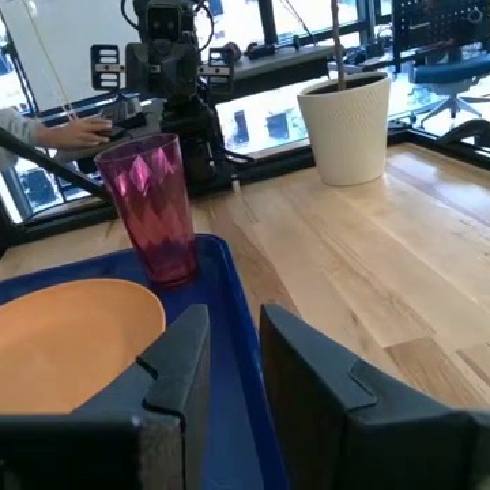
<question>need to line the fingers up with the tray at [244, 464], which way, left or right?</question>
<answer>right</answer>
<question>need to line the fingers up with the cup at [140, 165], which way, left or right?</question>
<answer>left</answer>
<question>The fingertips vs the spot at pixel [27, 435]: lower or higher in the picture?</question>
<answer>higher</answer>
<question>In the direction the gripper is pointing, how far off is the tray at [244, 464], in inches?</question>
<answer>4.7</answer>
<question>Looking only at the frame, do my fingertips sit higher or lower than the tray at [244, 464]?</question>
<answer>higher</answer>
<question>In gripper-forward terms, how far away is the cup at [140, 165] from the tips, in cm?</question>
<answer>34.1</answer>
